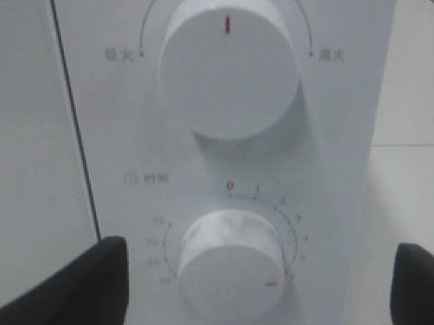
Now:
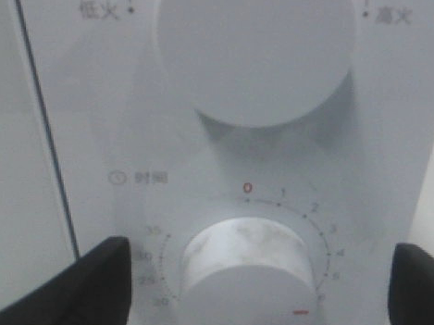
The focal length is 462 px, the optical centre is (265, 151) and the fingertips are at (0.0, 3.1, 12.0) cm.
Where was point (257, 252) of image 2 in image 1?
[237, 235]
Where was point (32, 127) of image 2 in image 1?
[69, 140]
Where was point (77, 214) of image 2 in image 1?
[100, 208]
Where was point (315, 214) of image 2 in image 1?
[283, 206]
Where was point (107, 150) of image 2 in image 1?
[124, 158]
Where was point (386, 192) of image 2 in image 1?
[337, 188]
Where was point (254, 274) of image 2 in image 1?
[234, 253]
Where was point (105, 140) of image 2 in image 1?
[122, 150]
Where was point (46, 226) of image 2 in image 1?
[77, 217]
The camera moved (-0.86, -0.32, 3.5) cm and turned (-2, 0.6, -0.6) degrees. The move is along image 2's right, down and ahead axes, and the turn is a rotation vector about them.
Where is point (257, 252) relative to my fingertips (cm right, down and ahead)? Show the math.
In image 1: (237, 235)
Lens distortion: small
Corrected for the turn = (237, 235) rotated by (2, -0.6, 0.6) degrees = (232, 218)
Parallax in y = 218 − 252 = -34 px
Pixels from centre = 218 − 151 = 67 px
Depth = (focal length × move down − pixels from centre × move ahead) ÷ parallax = (462 × (-0.32) − 67 × 3.5) ÷ (-34) = (-147.84 − 234.5) ÷ (-34) = -382.34 ÷ (-34) = 11.2 cm
Right of the camera = (x − centre x) × depth ÷ focal length = (257 − 265) × 11.2 ÷ 462 = -0.2 cm
Down from the camera = (y − centre y) × depth ÷ focal length = (252 − 151) × 11.2 ÷ 462 = 2.4 cm
From the fingertips = (right, down, depth) − fingertips = (-0.2, 2.4, 11.2) − (0.0, 3.1, 12.0) = (-0.2, -0.7, -0.8) cm
Is that point where the fingertips would close? yes
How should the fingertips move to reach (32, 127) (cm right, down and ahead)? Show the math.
In image 1: (69, 140)
Lens distortion: small
Corrected for the turn = (69, 140) rotated by (2, -0.6, 0.6) degrees = (63, 122)
Parallax in x = 63 − 32 = 31 px
Pixels from centre = 63 − 265 = -202 px
Depth = (focal length × move right − pixels from centre × move ahead) ÷ parallax = (462 × (-0.86) − (-202) × 3.5) ÷ 31 = (-397.32 − (-707)) ÷ 31 = 309.68 ÷ 31 = 10.0 cm
Right of the camera = (x − centre x) × depth ÷ focal length = (32 − 265) × 10.0 ÷ 462 = -5.0 cm
Down from the camera = (y − centre y) × depth ÷ focal length = (127 − 151) × 10.0 ÷ 462 = -0.5 cm
From the fingertips = (right, down, depth) − fingertips = (-5.0, -0.5, 10.0) − (0.0, 3.1, 12.0) = (-5.0, -3.6, -2.0) cm
Is that point where the fingertips would close? no
